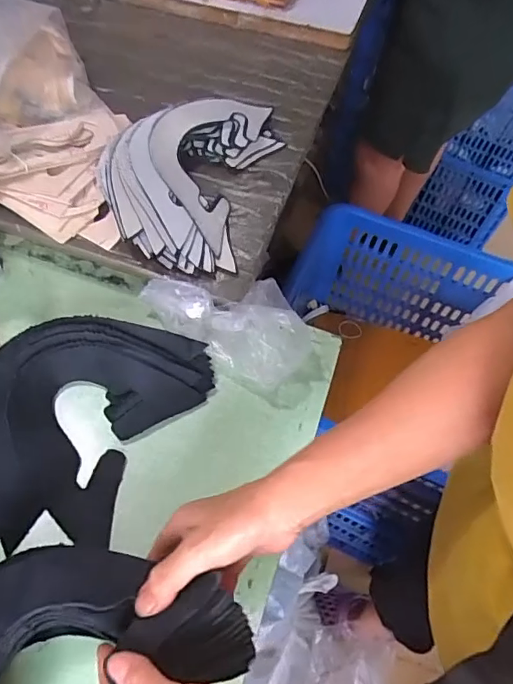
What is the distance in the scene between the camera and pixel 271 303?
21.46 inches

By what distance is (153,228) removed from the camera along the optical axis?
1.703 feet

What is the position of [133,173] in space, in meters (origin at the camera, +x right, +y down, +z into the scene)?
(-0.134, -0.184, 0.537)

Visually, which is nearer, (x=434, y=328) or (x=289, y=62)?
(x=289, y=62)

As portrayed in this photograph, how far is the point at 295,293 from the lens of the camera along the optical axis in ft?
3.51

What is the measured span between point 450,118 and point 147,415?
865mm

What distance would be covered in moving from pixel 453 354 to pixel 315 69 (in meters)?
0.59

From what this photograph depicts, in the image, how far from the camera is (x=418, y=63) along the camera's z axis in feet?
2.92

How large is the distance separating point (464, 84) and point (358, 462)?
2.813 ft

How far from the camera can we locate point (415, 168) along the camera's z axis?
42.52 inches

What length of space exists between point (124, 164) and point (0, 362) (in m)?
0.25

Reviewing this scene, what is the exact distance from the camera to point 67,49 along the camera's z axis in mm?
641

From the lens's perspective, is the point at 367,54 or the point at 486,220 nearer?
the point at 367,54

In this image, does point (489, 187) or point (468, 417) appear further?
point (489, 187)

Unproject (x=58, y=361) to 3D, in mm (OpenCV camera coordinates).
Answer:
(-194, 18, 487)

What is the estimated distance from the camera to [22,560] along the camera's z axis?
369 mm

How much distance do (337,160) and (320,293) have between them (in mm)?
639

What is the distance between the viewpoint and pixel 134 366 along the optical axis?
48.5cm

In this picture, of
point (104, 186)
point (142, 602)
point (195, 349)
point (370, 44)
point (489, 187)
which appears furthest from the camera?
point (489, 187)

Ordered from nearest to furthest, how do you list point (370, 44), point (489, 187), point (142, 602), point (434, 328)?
1. point (142, 602)
2. point (434, 328)
3. point (370, 44)
4. point (489, 187)

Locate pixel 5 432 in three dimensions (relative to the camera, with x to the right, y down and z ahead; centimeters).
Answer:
(-22.3, 8.1, 44.5)

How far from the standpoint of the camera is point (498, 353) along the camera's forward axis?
0.34 metres

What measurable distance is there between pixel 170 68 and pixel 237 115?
6.32 inches
